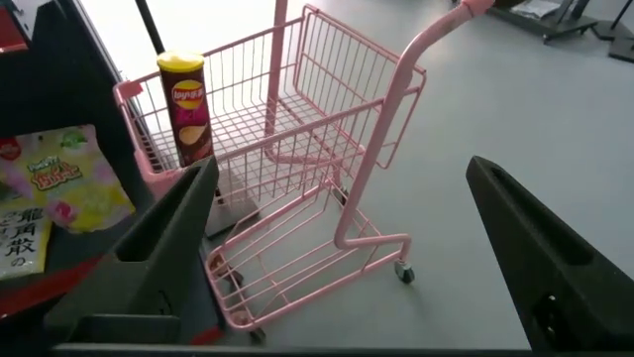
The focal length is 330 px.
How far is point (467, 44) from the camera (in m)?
2.338
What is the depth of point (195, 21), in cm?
261.8
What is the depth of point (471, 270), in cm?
114.8
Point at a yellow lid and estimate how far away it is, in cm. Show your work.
Position in the image: (174, 60)
Opposite edges: (157, 61), (203, 61)
Apparent span = 203 − 157 = 46 px
Physical span ≈ 6.6 cm
Distance from the camera = focal length × physical span ÷ apparent span = 330 × 6.6 ÷ 46 = 47.3 cm
